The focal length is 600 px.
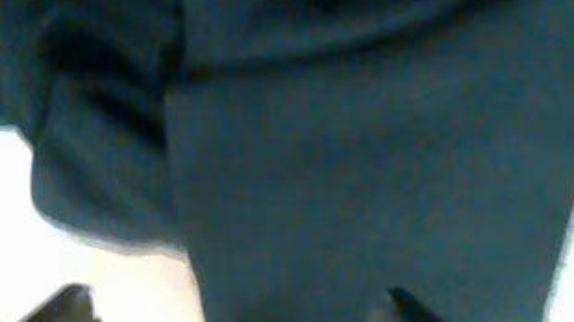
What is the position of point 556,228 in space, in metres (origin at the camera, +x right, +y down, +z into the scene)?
(0.102, 0.025, 0.243)

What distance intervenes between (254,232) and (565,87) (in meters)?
0.128

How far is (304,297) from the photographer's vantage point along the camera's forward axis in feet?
0.847

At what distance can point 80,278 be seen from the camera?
356 millimetres

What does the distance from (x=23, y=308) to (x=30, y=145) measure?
0.509 feet

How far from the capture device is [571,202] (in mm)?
238

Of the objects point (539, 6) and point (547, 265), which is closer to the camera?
point (539, 6)

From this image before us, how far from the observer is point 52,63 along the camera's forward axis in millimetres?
256

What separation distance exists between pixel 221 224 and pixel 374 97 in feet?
0.272

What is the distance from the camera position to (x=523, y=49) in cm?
21.2

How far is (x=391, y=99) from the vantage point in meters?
0.224

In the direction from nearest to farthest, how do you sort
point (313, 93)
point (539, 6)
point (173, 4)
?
point (539, 6) < point (313, 93) < point (173, 4)

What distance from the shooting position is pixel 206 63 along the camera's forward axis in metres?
0.240

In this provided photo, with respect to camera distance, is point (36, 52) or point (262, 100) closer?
point (262, 100)

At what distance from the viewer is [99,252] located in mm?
343

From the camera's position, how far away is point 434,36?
213mm

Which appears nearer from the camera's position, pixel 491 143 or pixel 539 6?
pixel 539 6

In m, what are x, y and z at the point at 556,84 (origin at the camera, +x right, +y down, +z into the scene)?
(0.094, -0.027, 0.217)

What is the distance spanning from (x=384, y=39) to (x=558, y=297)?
145 millimetres

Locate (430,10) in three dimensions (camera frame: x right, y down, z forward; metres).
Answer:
(0.051, -0.054, 0.215)

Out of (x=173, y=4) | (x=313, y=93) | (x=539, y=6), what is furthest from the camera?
(x=173, y=4)

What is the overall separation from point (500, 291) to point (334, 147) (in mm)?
90
